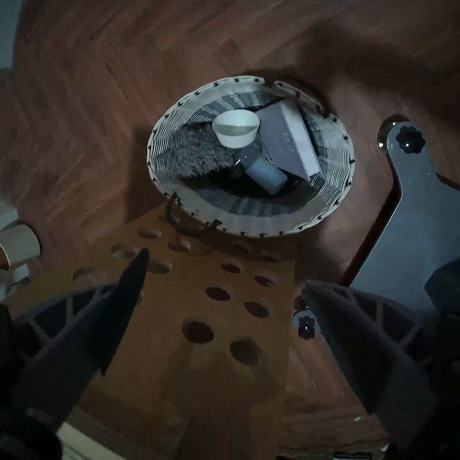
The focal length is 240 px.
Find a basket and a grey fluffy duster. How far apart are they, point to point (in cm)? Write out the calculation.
Basket: pixel (286, 214), depth ≈ 54.7 cm
Grey fluffy duster: pixel (194, 153), depth ≈ 55.2 cm
Offset in the image plane ≈ 25.4 cm
Depth offset = 55.2 - 54.7 = 0.5 cm
Distance = √(offset in the image plane² + depth offset²) = √(25.4² + 0.5²) = 25.4 cm
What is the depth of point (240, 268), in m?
0.573
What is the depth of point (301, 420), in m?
1.058
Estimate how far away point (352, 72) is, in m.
0.619
